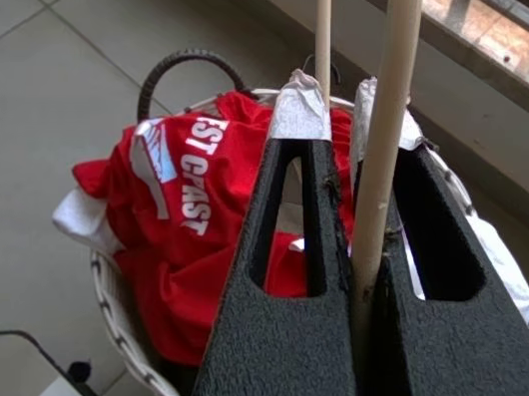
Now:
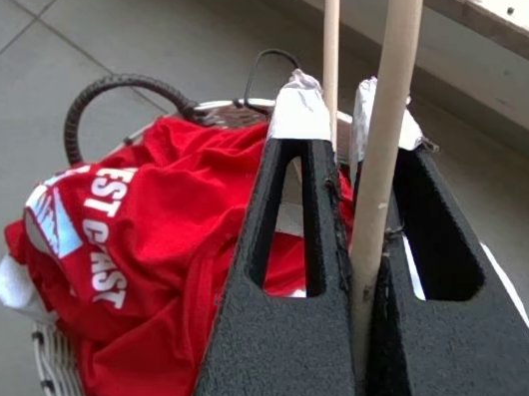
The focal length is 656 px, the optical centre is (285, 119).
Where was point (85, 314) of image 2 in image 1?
[170, 237]
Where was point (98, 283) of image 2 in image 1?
[187, 211]
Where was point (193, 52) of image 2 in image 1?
[198, 62]
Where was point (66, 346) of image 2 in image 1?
[117, 278]
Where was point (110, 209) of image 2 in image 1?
[208, 149]
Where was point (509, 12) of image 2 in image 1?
[505, 60]
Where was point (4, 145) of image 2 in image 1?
[4, 117]
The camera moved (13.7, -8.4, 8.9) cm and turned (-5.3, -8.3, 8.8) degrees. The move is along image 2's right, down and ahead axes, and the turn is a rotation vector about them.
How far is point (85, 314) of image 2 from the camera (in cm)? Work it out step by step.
Same point in image 1: (170, 237)
Lens distortion: small
With the camera's turn undone = (170, 237) rotated by (5.3, 8.3, -8.8) degrees = (281, 183)
Parallax in x = 281 - 85 = 196 px
Pixels from centre = 281 - 285 = -4 px
Depth = (focal length × move right - pixels from centre × move ahead) / parallax = (656 × 13.7 - (-4) × 8.9) / 196 = (8987.2 - (-35.6)) / 196 = 9022.8 / 196 = 46.0 cm
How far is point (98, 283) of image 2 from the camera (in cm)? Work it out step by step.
Same point in image 1: (187, 211)
Lens distortion: small
With the camera's turn undone = (187, 211) rotated by (5.3, 8.3, -8.8) degrees = (293, 156)
Parallax in x = 293 - 98 = 195 px
Pixels from centre = 293 - 285 = 8 px
Depth = (focal length × move right - pixels from centre × move ahead) / parallax = (656 × 13.7 - 8 × 8.9) / 195 = (8987.2 - 71.2) / 195 = 8916 / 195 = 45.7 cm
